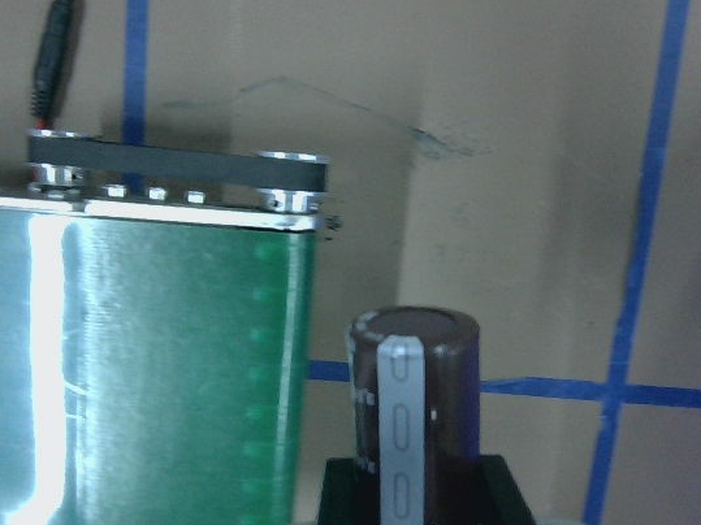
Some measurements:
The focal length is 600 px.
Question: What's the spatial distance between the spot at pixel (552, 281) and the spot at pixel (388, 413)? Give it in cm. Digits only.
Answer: 17.6

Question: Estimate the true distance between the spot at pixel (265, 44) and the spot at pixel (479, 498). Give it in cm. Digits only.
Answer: 21.2

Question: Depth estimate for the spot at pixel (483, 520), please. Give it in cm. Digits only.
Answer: 12.2

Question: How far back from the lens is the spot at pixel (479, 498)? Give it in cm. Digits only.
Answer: 13.6

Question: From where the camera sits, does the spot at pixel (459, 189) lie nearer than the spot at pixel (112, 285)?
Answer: No.

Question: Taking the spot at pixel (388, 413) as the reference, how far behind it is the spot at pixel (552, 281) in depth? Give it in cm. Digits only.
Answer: 15.1

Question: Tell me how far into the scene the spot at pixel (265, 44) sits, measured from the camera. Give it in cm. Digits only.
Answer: 26.9

